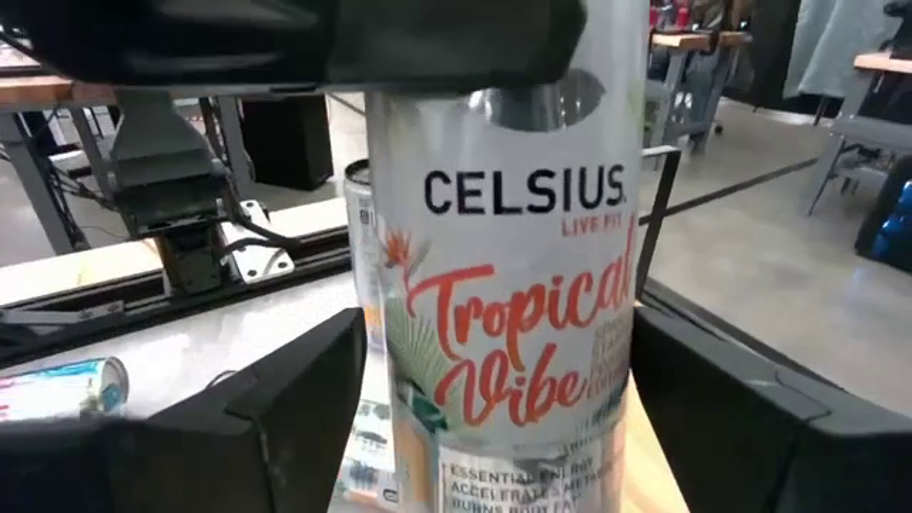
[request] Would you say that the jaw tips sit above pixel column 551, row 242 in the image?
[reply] no
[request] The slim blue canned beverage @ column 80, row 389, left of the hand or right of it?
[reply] left
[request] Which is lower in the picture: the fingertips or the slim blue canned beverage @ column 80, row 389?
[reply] the slim blue canned beverage @ column 80, row 389
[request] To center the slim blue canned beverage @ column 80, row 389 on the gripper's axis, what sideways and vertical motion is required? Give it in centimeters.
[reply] left: 24.8 cm / down: 12.7 cm
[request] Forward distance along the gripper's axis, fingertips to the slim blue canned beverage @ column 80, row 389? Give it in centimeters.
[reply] 14.6 cm
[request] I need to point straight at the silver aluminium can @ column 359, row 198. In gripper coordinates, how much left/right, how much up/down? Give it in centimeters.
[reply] left: 7.8 cm / down: 2.3 cm
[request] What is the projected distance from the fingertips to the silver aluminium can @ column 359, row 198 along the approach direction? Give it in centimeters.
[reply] 22.7 cm
